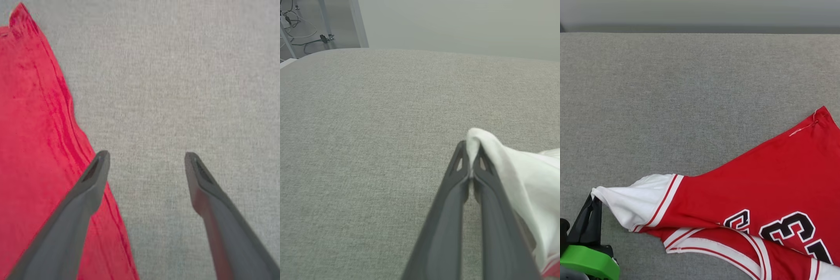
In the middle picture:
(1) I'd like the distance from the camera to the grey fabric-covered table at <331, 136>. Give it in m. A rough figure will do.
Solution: 0.22 meters
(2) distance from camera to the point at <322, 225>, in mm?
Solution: 158 millimeters
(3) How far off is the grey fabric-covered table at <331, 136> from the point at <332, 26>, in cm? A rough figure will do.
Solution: 181 centimeters
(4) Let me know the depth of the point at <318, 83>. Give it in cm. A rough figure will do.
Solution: 30 centimeters
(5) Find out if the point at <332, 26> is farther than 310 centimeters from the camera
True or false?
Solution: False
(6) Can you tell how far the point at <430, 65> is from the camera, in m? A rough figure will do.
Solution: 0.32 meters
